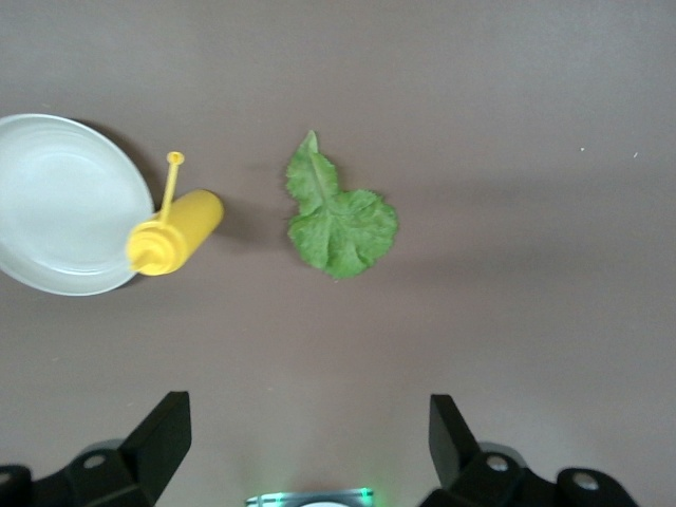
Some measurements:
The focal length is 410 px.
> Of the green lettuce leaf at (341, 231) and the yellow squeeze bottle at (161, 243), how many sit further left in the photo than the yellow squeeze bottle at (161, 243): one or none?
none
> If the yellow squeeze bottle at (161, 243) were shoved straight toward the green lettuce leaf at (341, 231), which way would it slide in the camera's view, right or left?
right
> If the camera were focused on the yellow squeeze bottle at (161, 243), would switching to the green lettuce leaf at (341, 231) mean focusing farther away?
yes
